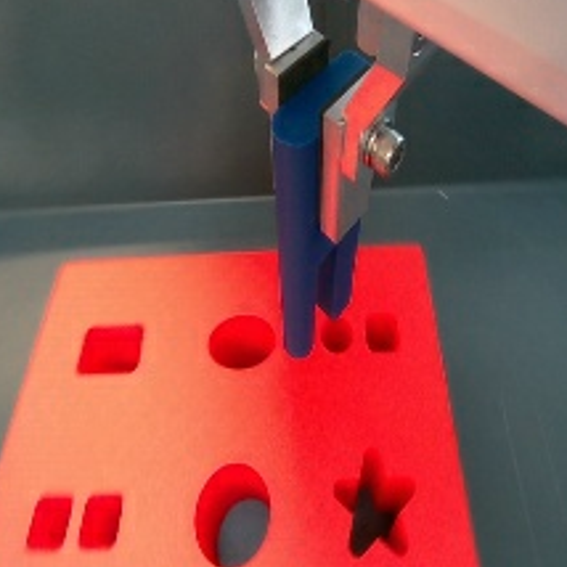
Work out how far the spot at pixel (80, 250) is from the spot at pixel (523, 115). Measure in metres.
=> I'd say 0.356 m.
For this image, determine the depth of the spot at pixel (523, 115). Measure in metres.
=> Its depth is about 0.305 m.
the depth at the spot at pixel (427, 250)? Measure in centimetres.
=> I'd estimate 31.2 cm.
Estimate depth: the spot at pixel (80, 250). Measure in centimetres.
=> About 33.7 cm.
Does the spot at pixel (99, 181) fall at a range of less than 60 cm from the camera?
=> Yes.
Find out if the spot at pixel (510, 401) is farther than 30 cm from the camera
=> No.
